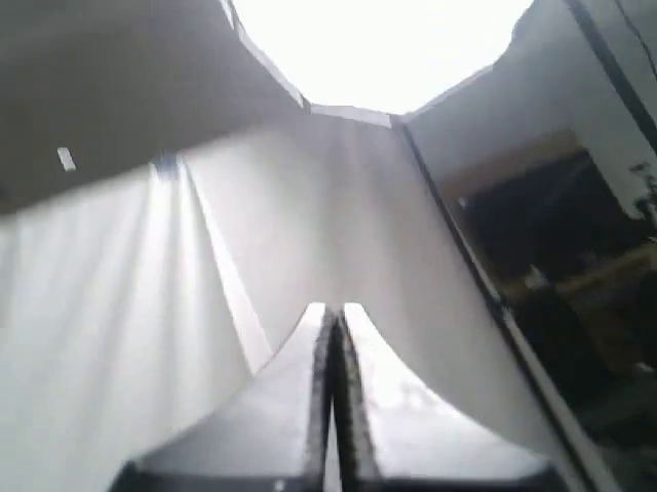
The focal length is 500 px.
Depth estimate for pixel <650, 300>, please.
around 2.651 metres
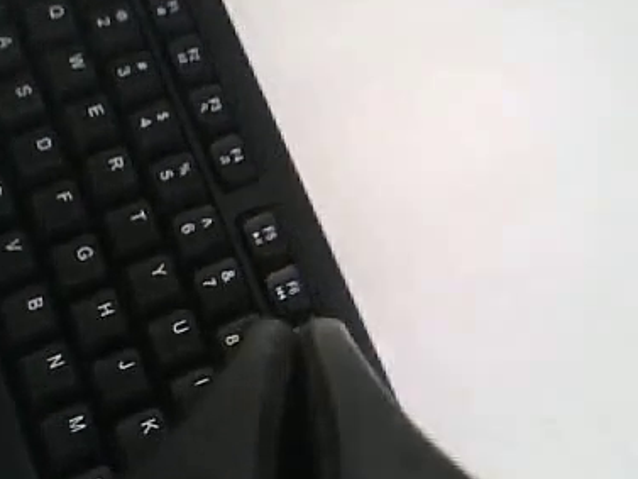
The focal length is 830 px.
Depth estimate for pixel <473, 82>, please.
around 0.306 metres
